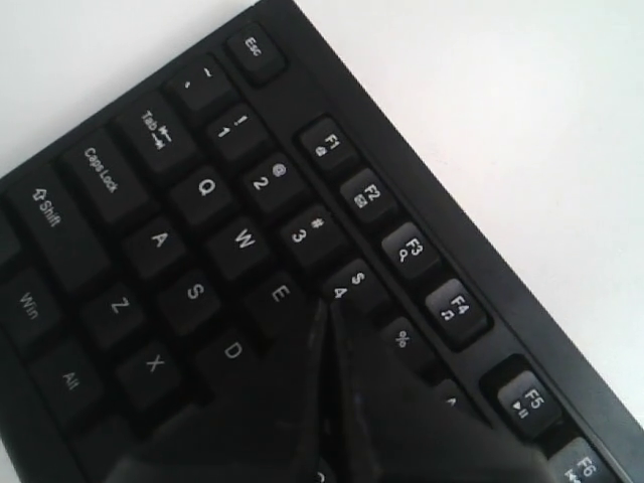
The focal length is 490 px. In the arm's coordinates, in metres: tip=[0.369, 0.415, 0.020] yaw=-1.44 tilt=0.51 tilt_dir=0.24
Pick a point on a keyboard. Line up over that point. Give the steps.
Keyboard: at (245, 186)
Spot straight below the gripper: (328, 355)
Error right in the picture ≈ -0.024 m
Error up in the picture ≈ 0.046 m
Picture right, in the arm's axes = (cos(yaw), sin(yaw)) = (cos(-1.44), sin(-1.44)) = (0.130, -0.991)
Picture up, in the arm's axes = (-sin(yaw), cos(yaw)) = (0.991, 0.130)
Move = error right × picture right + error up × picture up = -0.024 × (0.130, -0.991) + 0.046 × (0.991, 0.130) = (0.042, 0.030) m
Target = tip + move = (0.369, 0.415) + (0.042, 0.030) = (0.411, 0.445) m
Distance to move = √(0.042² + 0.030²) = 0.052 m
Already lined up (within 0.02 m)? 0.052 ≥ 0.02, so no
